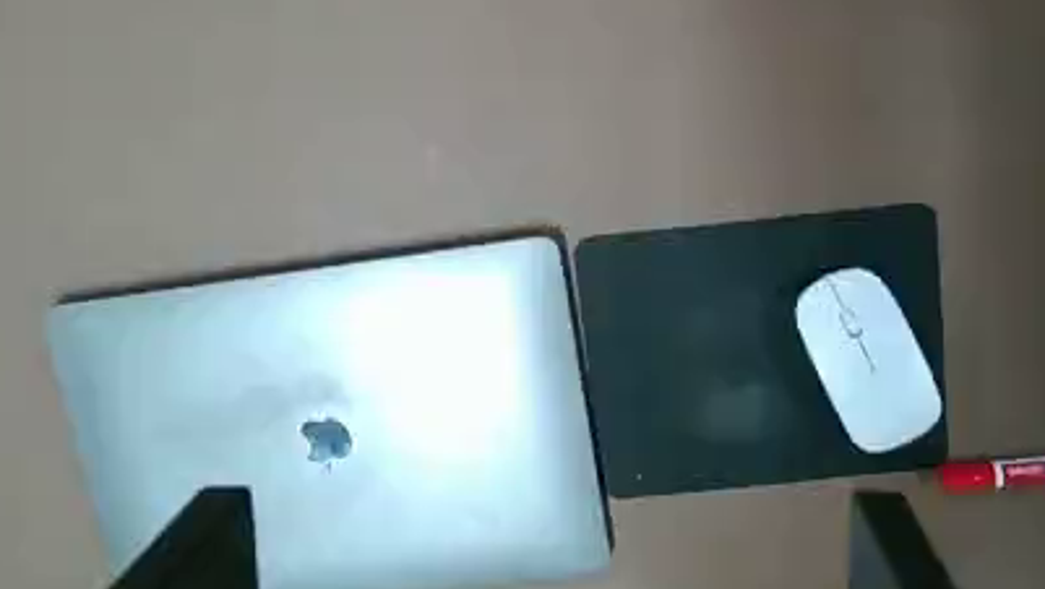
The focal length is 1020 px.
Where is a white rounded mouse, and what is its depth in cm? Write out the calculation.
Location: (856, 332)
Endpoints: (827, 278), (908, 441)
Span in pixels = √((908 - 827)² + (441 - 278)²) = 182 px
Real span ≈ 10.9 cm
Distance = focal length × real span / span in pixels = 1020 × 10.9 / 182 = 61.1 cm
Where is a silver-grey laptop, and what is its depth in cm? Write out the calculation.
Location: (392, 402)
Endpoints: (86, 471), (585, 402)
Span in pixels = √((585 - 86)² + (471 - 402)²) = 504 px
Real span ≈ 30.1 cm
Distance = focal length × real span / span in pixels = 1020 × 30.1 / 504 = 60.9 cm
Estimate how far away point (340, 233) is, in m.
0.58
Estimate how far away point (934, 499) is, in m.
0.61
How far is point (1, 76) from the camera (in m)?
0.57
